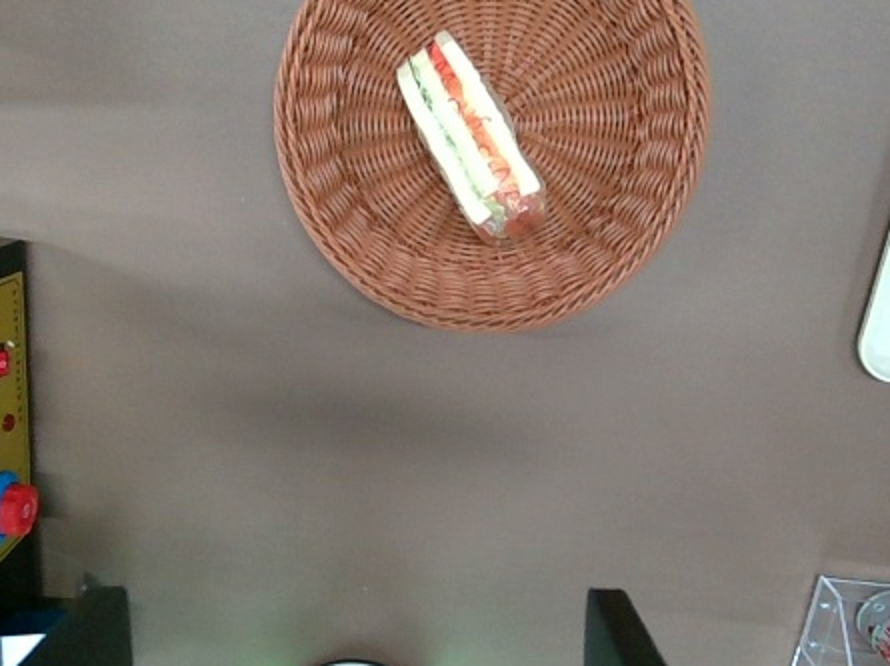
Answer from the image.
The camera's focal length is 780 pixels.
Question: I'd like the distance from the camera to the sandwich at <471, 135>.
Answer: ~490 millimetres.

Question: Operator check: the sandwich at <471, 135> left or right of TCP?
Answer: Right.

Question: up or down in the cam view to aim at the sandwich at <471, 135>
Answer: Up.

